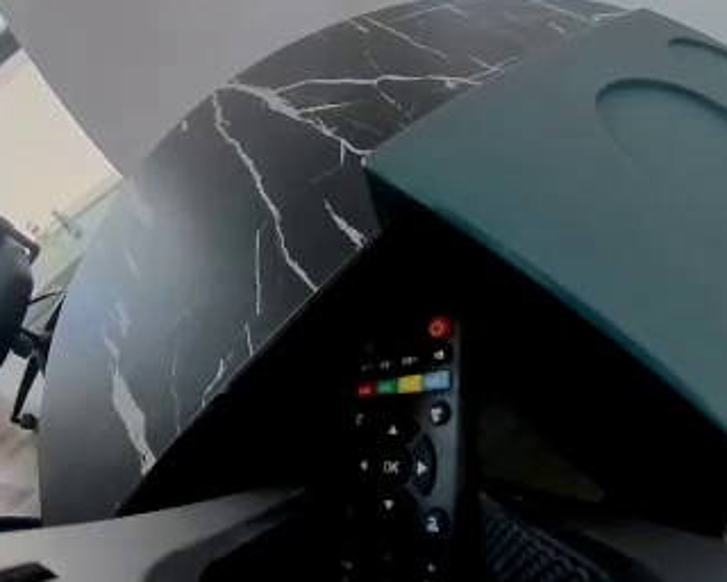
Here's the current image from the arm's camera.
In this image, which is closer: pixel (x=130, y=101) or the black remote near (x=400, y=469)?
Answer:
the black remote near (x=400, y=469)
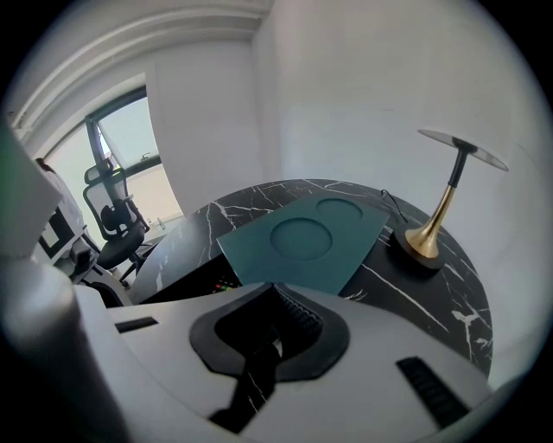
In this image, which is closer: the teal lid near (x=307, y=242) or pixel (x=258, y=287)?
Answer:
pixel (x=258, y=287)
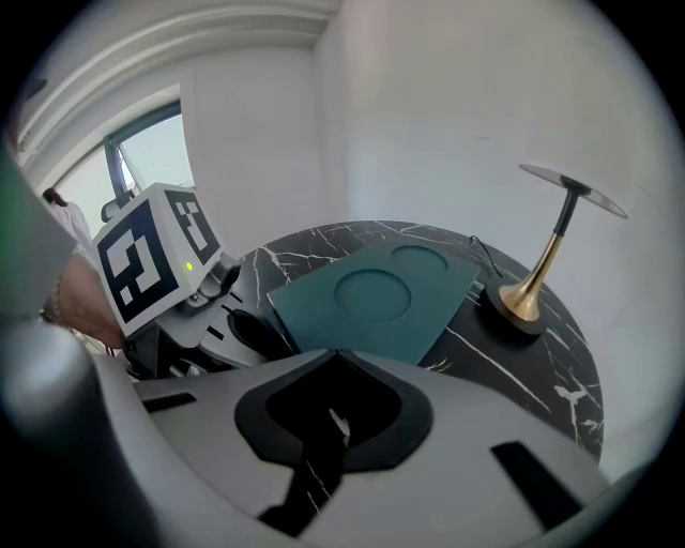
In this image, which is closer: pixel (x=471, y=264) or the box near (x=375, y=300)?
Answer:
the box near (x=375, y=300)
